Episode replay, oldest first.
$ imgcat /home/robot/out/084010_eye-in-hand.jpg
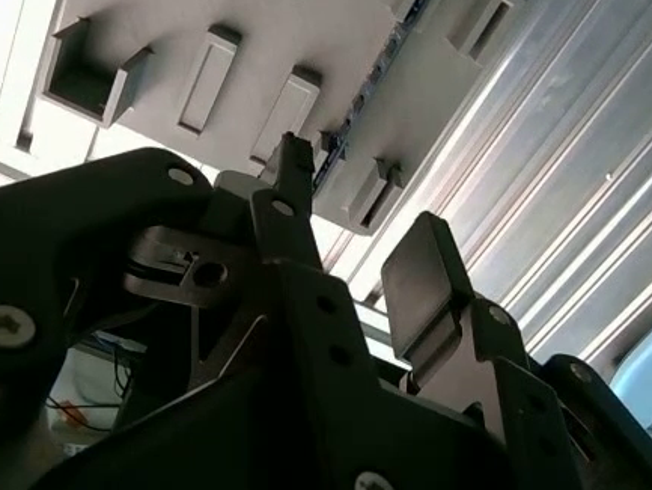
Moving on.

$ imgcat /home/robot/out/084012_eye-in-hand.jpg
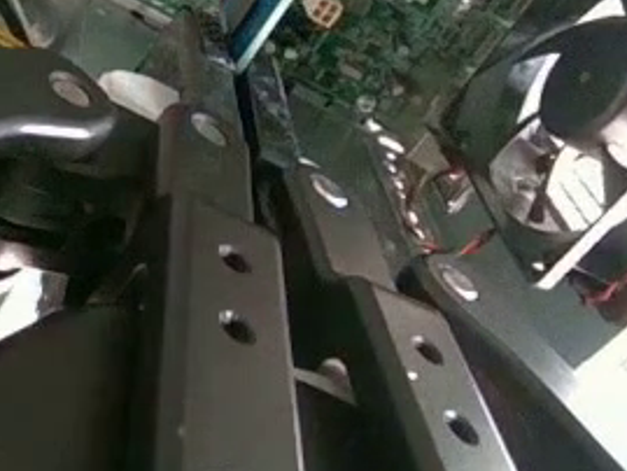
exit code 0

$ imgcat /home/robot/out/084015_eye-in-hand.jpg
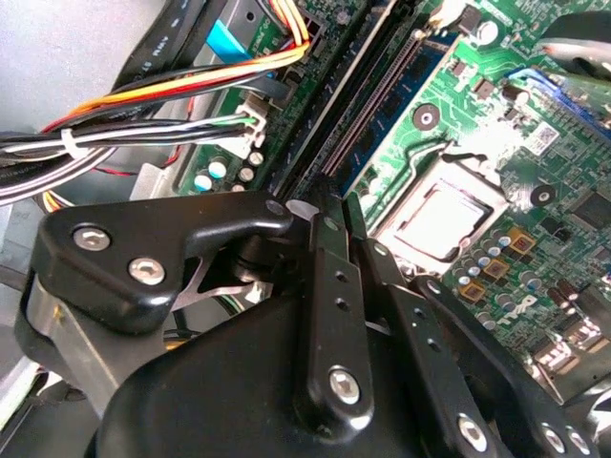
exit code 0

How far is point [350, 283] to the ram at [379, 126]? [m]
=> About 0.087 m.
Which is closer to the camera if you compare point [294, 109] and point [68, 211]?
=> Point [68, 211] is nearer.
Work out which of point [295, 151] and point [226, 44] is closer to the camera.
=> Point [226, 44] is closest.
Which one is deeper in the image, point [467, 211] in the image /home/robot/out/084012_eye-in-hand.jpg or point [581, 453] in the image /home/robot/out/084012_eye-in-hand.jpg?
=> Looks like point [467, 211] in the image /home/robot/out/084012_eye-in-hand.jpg.
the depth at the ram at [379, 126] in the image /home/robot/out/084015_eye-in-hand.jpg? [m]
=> The ram at [379, 126] in the image /home/robot/out/084015_eye-in-hand.jpg sits about 0.159 m away.
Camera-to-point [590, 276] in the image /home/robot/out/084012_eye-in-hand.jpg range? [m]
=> The camera is 0.261 m from point [590, 276] in the image /home/robot/out/084012_eye-in-hand.jpg.
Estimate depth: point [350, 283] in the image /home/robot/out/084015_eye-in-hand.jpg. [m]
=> I'd say 0.096 m.
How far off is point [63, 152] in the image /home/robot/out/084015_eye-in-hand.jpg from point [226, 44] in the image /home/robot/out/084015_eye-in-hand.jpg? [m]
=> About 0.061 m.
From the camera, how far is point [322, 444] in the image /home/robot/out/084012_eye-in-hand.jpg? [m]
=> Roughly 0.091 m.
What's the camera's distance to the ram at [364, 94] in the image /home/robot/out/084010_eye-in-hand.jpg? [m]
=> 0.322 m from the camera.
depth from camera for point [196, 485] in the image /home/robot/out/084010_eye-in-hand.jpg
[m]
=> Around 0.065 m.
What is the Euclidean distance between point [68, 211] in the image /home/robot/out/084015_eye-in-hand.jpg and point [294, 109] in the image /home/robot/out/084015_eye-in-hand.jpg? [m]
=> Around 0.106 m, point to point.
